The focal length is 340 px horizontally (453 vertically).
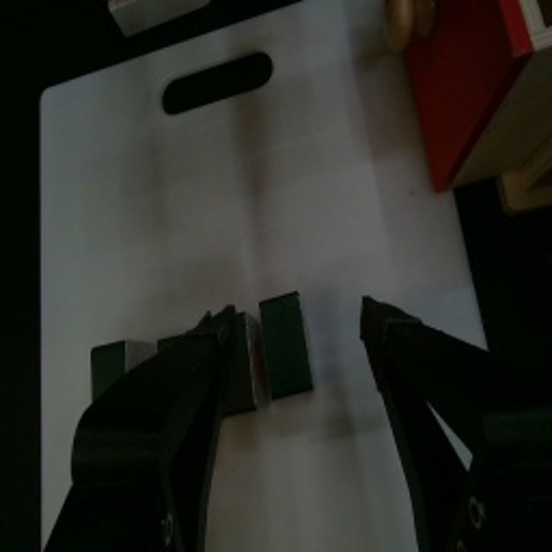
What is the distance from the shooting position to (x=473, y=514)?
75 mm

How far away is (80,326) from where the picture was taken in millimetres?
221

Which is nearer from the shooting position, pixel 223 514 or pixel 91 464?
pixel 91 464

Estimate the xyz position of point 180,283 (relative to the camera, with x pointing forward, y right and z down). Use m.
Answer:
(0.215, -0.063, 0.003)

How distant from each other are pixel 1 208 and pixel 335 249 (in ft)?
0.793

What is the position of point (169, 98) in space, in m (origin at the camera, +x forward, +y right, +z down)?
(0.237, -0.077, -0.095)

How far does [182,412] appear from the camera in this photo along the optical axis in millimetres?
82

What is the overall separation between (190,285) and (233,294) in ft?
0.094

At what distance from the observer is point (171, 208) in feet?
0.736

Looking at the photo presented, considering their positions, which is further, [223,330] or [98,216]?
[98,216]

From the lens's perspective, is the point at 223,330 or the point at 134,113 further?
the point at 134,113

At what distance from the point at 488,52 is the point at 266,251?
13.2 cm

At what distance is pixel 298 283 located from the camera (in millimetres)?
205

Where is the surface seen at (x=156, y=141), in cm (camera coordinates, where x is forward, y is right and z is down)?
(23.4, -8.5, -7.1)

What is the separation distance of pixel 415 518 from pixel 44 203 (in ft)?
0.878

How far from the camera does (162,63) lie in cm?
24.2

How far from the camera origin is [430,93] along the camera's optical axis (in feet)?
0.609

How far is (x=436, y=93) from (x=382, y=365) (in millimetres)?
121

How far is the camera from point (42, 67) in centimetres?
25.8

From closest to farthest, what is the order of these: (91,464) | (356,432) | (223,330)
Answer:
(91,464) < (223,330) < (356,432)

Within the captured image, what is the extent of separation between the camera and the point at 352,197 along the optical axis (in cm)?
20.9

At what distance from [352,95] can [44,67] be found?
0.769ft

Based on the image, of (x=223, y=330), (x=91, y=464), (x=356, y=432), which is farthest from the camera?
(x=356, y=432)
